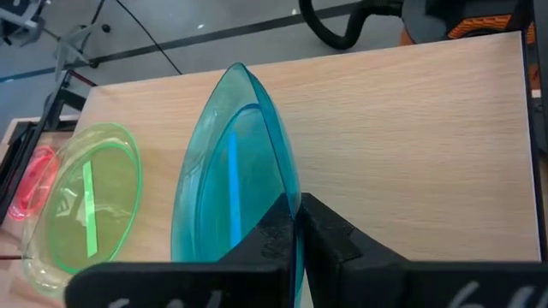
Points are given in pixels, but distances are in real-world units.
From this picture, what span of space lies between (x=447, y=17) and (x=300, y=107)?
0.847m

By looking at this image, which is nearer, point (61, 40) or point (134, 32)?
point (134, 32)

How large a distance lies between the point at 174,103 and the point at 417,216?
0.732 feet

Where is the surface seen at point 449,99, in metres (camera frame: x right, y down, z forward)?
(0.108, -0.035, 0.167)

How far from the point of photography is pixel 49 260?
253 mm

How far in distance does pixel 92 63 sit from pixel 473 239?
2.972 metres

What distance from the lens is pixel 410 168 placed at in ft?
0.538

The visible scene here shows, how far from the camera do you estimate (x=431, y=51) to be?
0.596ft

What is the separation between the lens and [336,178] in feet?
0.588

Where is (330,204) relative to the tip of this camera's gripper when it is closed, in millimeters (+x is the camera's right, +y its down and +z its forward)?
(26, 11, 66)

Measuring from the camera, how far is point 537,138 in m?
0.148

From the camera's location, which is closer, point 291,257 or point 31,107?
point 291,257

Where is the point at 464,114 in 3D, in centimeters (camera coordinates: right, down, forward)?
(11.3, -2.5, 16.2)

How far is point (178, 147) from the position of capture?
9.56 inches

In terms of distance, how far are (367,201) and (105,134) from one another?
0.840 ft

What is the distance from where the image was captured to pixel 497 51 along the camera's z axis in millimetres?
165

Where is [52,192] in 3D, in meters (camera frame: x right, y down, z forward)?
(-0.233, 0.037, 0.292)

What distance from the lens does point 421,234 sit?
0.493 ft

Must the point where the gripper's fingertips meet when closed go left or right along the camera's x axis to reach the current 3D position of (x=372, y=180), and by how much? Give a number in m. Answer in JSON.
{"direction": "right", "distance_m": 0.051}

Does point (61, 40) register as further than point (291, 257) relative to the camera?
Yes

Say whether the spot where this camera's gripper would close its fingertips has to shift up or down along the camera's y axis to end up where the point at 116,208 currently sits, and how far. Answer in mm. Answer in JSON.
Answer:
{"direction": "down", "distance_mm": 27}

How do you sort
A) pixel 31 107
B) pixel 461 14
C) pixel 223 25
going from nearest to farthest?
pixel 461 14
pixel 223 25
pixel 31 107

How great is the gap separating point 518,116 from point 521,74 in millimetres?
26

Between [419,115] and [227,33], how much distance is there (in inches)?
71.52

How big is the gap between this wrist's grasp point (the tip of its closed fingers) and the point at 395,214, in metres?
0.079

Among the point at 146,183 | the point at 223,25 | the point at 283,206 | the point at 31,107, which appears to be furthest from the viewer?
the point at 31,107

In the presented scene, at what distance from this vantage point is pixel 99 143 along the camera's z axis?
0.283 metres
